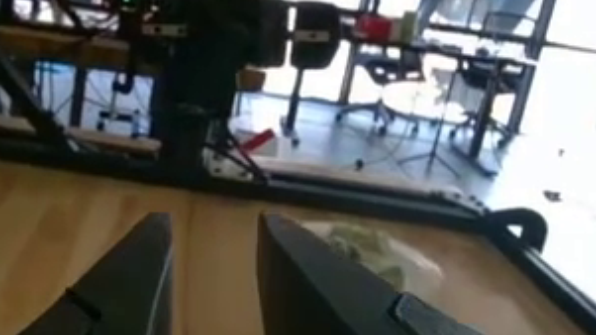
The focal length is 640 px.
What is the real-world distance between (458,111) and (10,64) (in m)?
4.08

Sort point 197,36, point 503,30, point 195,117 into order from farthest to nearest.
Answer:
1. point 503,30
2. point 195,117
3. point 197,36

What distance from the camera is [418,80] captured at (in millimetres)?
4432

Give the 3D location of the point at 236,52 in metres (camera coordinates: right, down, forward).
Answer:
(-0.055, -0.101, 0.567)

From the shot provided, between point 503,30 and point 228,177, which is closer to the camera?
point 228,177

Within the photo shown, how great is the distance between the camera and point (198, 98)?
0.72m

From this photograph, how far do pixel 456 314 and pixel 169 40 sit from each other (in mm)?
340

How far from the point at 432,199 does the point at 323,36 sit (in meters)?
0.32

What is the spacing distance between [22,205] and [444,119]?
13.528ft

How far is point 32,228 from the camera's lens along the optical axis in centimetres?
55.6

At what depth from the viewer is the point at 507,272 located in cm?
71.2

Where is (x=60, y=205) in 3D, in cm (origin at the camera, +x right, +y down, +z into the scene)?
(-23.8, 3.9, 62.0)

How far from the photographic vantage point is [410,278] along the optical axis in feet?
1.47

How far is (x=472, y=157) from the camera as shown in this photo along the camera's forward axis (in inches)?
171.16

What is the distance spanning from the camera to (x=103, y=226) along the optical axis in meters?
0.60

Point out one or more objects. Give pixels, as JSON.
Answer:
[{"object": "bin", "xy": [377, 254]}]

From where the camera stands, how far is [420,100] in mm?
4473

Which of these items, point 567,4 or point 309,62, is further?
point 567,4
